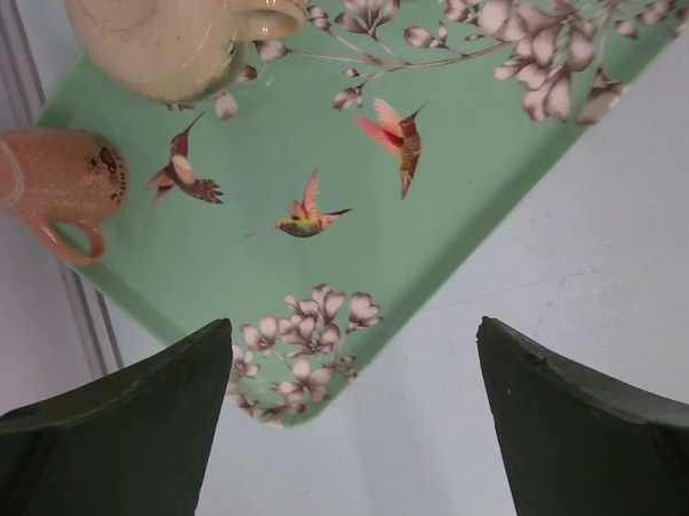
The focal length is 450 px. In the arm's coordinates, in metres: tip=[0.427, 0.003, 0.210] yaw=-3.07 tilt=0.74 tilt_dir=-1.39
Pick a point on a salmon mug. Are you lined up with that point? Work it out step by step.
Salmon mug: at (56, 175)
Spot straight below the gripper: (384, 262)
Error right in the image: about -0.204 m
Error up in the image: about 0.063 m
Image right, in the arm's axes = (cos(yaw), sin(yaw)) = (cos(-3.07), sin(-3.07)) = (-0.997, -0.072)
Image up, in the arm's axes = (-sin(yaw), cos(yaw)) = (0.072, -0.997)
Move = error right * image right + error up * image up = -0.204 * (-0.997, -0.072) + 0.063 * (0.072, -0.997) = (0.208, -0.048) m
Target = tip + move = (0.427, 0.003) + (0.208, -0.048) = (0.635, -0.045) m
Length of the move = sqrt(0.208^2 + (-0.048)^2) = 0.213 m
Lined up (within 0.02 m)? 0.213 >= 0.02, so no
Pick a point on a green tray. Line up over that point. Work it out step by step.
Green tray: at (471, 171)
Spot straight below the gripper: (384, 262)
Error right in the image: about 0.063 m
Error up in the image: about 0.066 m
Image right, in the arm's axes = (cos(yaw), sin(yaw)) = (cos(-3.07), sin(-3.07)) = (-0.997, -0.072)
Image up, in the arm's axes = (-sin(yaw), cos(yaw)) = (0.072, -0.997)
Move = error right * image right + error up * image up = 0.063 * (-0.997, -0.072) + 0.066 * (0.072, -0.997) = (-0.058, -0.070) m
Target = tip + move = (0.427, 0.003) + (-0.058, -0.070) = (0.369, -0.067) m
Length of the move = sqrt((-0.058)^2 + (-0.070)^2) = 0.091 m
Lined up already (within 0.02 m)? 0.091 >= 0.02, so no
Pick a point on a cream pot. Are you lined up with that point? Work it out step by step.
Cream pot: at (176, 39)
Spot straight below the gripper: (384, 262)
Error right in the image: about -0.109 m
Error up in the image: about 0.133 m
Image right, in the arm's axes = (cos(yaw), sin(yaw)) = (cos(-3.07), sin(-3.07)) = (-0.997, -0.072)
Image up, in the arm's axes = (-sin(yaw), cos(yaw)) = (0.072, -0.997)
Move = error right * image right + error up * image up = -0.109 * (-0.997, -0.072) + 0.133 * (0.072, -0.997) = (0.118, -0.125) m
Target = tip + move = (0.427, 0.003) + (0.118, -0.125) = (0.545, -0.122) m
Length of the move = sqrt(0.118^2 + (-0.125)^2) = 0.172 m
Lined up (within 0.02 m)? 0.172 >= 0.02, so no
